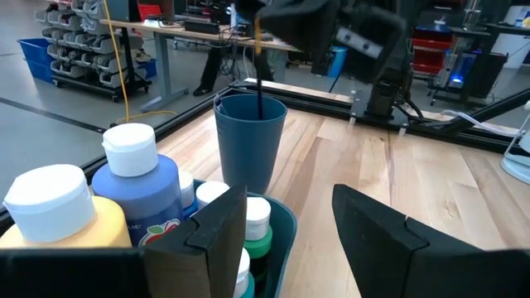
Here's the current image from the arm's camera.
distance from fingertips to the white cap at (48, 204) - 3.7 inches.
distance from fingertips to the yellow bottle - 3.7 inches.
